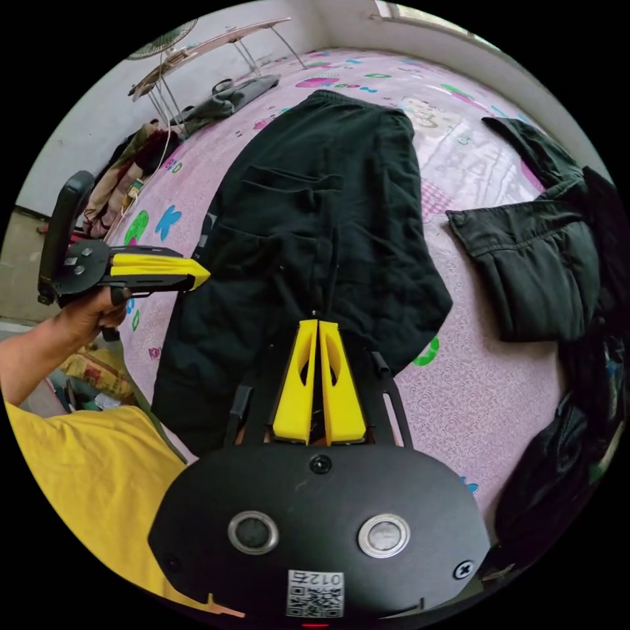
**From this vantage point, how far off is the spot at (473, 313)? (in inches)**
approx. 6.2 inches

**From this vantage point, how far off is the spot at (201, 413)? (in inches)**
approx. 7.5 inches

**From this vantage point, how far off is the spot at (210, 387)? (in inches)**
approx. 7.5 inches

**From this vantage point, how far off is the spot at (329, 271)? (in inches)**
approx. 6.9 inches

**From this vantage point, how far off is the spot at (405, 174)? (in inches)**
approx. 6.5 inches

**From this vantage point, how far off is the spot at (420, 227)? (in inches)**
approx. 6.4 inches

